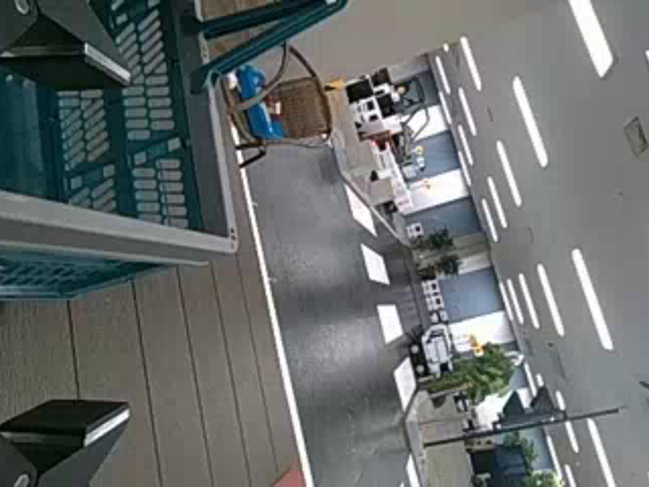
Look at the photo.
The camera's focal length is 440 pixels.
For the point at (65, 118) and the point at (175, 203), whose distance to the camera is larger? the point at (65, 118)
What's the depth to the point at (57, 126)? 0.40m
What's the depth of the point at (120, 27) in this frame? 0.38m
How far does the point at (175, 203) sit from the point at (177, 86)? 0.09m
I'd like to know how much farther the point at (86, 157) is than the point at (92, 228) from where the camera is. 0.19m
